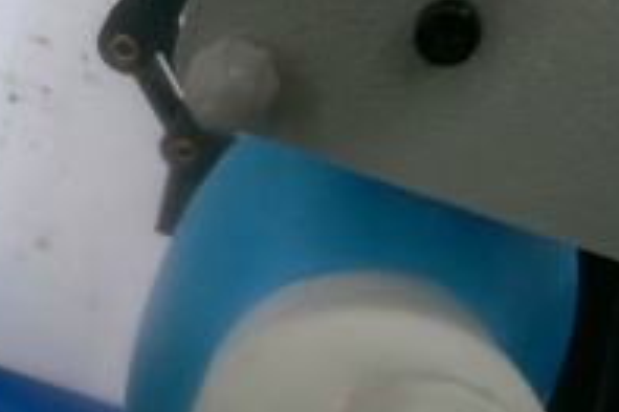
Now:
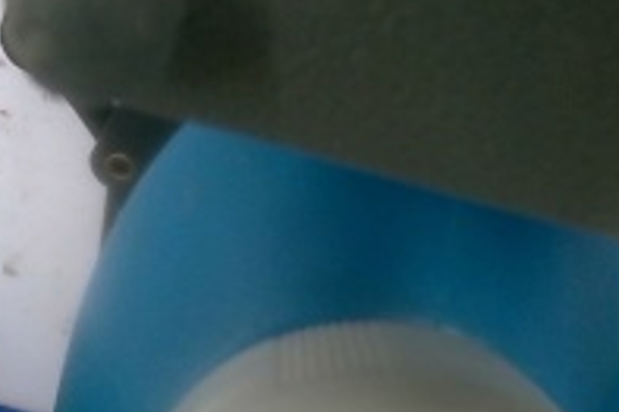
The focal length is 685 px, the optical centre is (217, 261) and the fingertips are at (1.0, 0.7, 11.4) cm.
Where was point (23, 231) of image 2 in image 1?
[58, 206]
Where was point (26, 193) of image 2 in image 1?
[64, 169]
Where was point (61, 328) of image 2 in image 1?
[90, 303]
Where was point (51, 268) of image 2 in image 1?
[84, 244]
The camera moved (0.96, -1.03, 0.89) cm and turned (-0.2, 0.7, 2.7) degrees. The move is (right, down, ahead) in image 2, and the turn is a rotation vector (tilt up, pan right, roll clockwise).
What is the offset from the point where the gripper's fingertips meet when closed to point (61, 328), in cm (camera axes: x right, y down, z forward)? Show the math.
In image 1: (90, 303)
Lens distortion: small
Corrected for the turn = (90, 303) rotated by (0.2, -0.7, -2.7) degrees = (83, 307)
Shift in x = 83 - 61 = 22 px
Pixels from centre = 83 - 217 = -134 px
Depth = (focal length * move right - pixels from centre * move ahead) / shift = (685 * 0.96 - (-134) * 0.89) / 22 = (657.6 - (-119.26)) / 22 = 776.86 / 22 = 35.3 cm
Right of the camera = (x - centre x) * depth / focal length = (61 - 217) * 35.3 / 685 = -8.0 cm
Down from the camera = (y - centre y) * depth / focal length = (328 - 261) * 35.3 / 685 = 3.5 cm
Offset = (right, down, depth) - fingertips = (-8.0, 3.5, 35.3) - (1.0, 0.7, 11.4) = (-9.0, 2.8, 23.9) cm
Would the fingertips close on that exact spot? no
